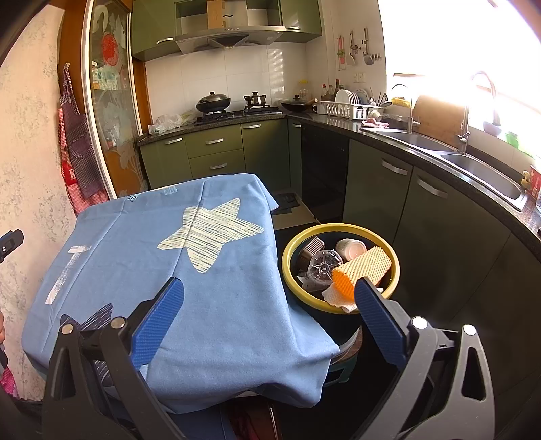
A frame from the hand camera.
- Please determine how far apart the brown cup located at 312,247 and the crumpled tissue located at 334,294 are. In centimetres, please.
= 12.7
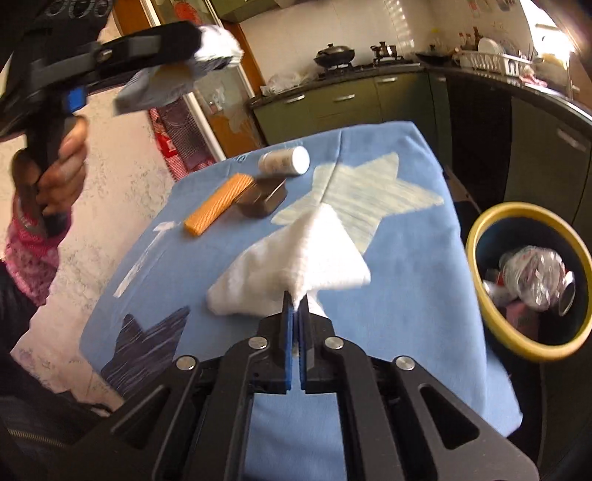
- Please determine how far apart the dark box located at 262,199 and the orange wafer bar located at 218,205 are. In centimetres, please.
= 10.3
